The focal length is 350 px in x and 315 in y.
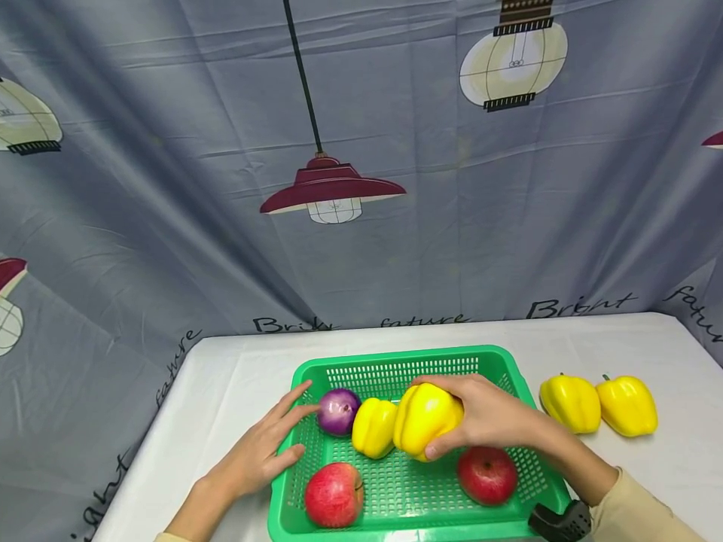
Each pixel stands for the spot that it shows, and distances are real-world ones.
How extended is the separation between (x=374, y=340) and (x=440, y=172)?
40.5cm

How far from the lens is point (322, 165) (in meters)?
0.466

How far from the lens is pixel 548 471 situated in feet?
1.325

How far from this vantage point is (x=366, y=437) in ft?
1.704

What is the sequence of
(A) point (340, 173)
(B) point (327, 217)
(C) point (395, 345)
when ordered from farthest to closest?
(C) point (395, 345) → (B) point (327, 217) → (A) point (340, 173)

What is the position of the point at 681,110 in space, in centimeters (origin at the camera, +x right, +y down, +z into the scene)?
(39.6, -22.1, 41.9)

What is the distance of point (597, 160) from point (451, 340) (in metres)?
0.424

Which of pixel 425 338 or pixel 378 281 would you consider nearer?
pixel 378 281

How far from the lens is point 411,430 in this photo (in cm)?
40.2

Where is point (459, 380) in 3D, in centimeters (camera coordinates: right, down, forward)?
(11.4, 14.1, 40.7)

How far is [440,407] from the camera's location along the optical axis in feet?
1.333

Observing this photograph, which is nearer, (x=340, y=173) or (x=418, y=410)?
(x=418, y=410)

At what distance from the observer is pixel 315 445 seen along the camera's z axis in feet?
1.783

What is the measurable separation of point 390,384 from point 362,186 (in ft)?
1.117

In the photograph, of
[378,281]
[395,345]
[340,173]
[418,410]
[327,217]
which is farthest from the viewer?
[395,345]

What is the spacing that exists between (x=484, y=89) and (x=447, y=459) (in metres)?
0.553

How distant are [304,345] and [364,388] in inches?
8.81

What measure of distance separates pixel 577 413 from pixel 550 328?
0.221 metres

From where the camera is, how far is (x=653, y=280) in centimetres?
64.3

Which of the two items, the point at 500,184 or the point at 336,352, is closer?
the point at 500,184

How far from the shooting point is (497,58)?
0.385m

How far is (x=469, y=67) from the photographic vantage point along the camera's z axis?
390 millimetres

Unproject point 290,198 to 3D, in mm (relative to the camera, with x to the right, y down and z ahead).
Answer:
(-98, -112, 497)
